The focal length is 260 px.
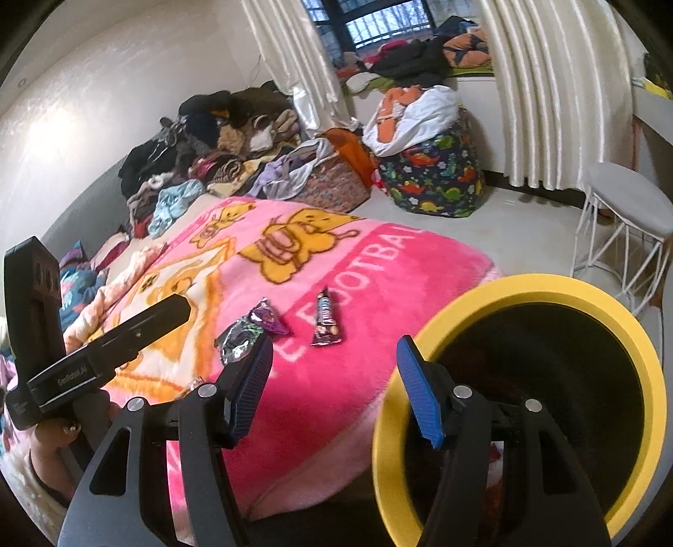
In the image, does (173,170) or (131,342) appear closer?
(131,342)

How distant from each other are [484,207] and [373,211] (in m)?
0.63

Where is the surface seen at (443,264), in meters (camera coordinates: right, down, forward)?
(0.132, -0.014, 0.295)

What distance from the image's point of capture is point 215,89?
6.033 feet

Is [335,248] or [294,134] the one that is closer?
[335,248]

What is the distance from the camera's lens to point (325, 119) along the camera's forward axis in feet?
5.05

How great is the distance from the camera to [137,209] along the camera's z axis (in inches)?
48.67

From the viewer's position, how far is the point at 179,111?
4.357 feet

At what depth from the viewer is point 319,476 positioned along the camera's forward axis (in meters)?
0.18

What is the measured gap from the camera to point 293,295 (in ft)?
1.13

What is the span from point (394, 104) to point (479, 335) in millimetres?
1085

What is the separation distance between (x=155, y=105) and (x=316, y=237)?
2.46 meters

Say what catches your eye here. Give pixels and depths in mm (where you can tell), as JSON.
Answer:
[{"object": "brown candy bar wrapper", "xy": [326, 319], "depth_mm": 272}, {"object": "pink cartoon blanket", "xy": [379, 269], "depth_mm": 322}, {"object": "dinosaur-print bag", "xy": [433, 176], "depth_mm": 1016}, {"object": "white wire stool", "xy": [631, 210]}]

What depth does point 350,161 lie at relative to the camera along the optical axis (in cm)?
150.2

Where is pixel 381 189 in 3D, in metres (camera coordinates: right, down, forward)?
(0.299, -0.564, 1.594)

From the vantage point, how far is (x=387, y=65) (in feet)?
3.81

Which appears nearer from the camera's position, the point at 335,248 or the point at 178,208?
the point at 335,248

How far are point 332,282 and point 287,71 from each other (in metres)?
1.91
